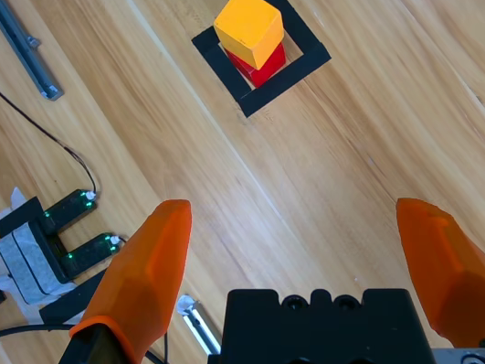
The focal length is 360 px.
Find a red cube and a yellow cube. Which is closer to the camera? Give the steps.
Red cube: pixel (258, 76), depth ≈ 33.9 cm
Yellow cube: pixel (248, 24), depth ≈ 27.8 cm
Depths: 27.8 < 33.9
Closer to the camera: yellow cube
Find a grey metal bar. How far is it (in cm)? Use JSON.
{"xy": [23, 42], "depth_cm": 36.7}
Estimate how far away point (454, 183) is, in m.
0.335
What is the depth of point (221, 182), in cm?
35.5
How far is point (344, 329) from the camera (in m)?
0.074
